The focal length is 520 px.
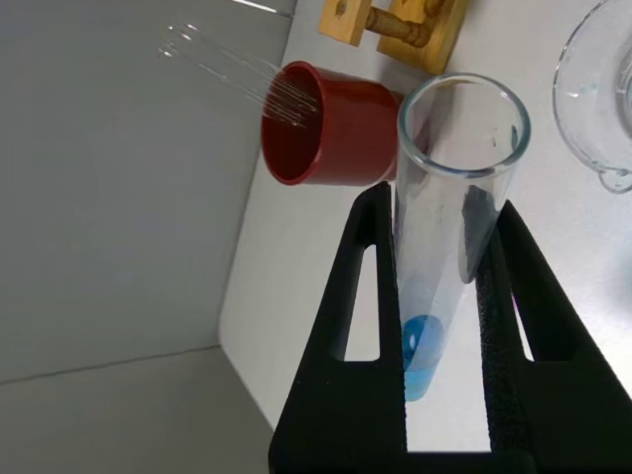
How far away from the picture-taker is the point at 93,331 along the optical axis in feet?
1.934

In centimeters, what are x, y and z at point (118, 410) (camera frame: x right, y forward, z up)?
(-23.4, 66.9, -20.9)

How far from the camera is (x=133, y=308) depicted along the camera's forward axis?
1.975 feet

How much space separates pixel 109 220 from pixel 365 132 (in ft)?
0.996

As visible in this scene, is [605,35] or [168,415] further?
[168,415]

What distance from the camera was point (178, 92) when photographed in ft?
1.637

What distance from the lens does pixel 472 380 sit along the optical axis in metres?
0.340

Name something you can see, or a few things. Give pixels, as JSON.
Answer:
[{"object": "tube", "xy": [452, 200]}, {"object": "blue liquid", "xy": [416, 352]}]

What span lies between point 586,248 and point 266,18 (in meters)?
0.373

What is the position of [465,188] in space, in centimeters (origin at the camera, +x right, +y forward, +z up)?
(2.6, 8.8, 0.8)

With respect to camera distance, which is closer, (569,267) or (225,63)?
(569,267)

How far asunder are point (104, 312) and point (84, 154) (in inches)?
7.19

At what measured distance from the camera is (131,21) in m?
0.448

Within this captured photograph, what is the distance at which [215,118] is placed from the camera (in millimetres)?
531

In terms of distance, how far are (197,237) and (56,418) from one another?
0.257m

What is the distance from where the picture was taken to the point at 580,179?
10.72 inches

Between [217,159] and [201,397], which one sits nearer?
[217,159]

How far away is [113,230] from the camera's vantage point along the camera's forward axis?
1.771 ft
